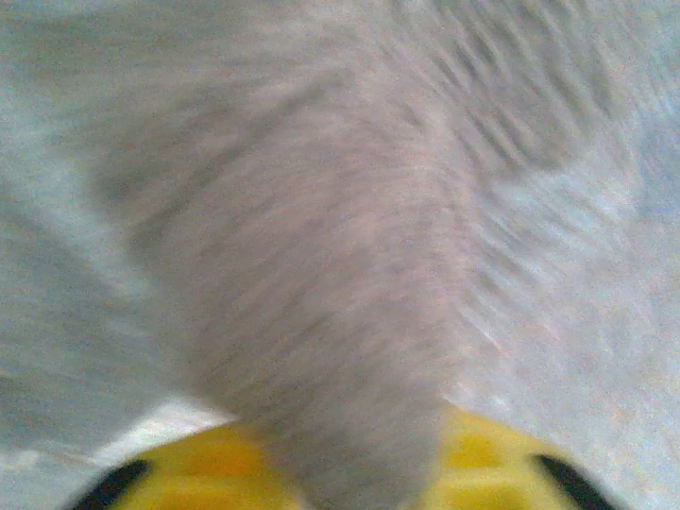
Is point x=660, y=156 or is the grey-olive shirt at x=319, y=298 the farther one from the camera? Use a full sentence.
Checking point x=660, y=156 against the grey-olive shirt at x=319, y=298, the farther from the camera turns out to be point x=660, y=156.
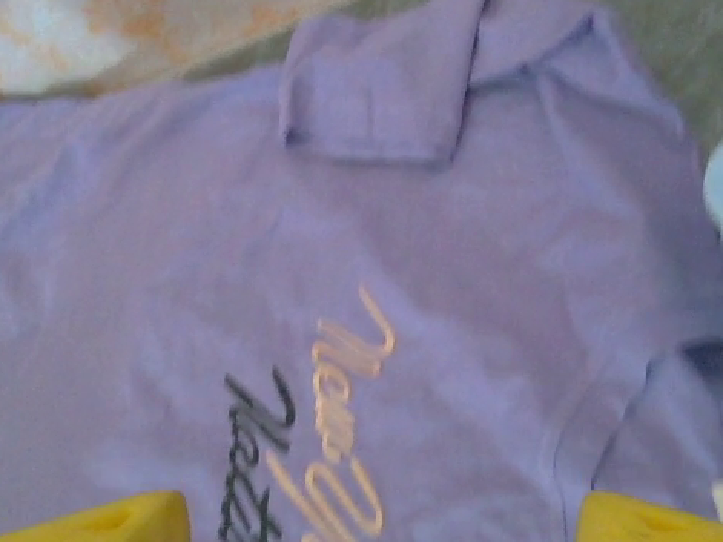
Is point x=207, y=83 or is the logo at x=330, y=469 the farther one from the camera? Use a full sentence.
Checking point x=207, y=83 against the logo at x=330, y=469, the farther from the camera turns out to be point x=207, y=83.
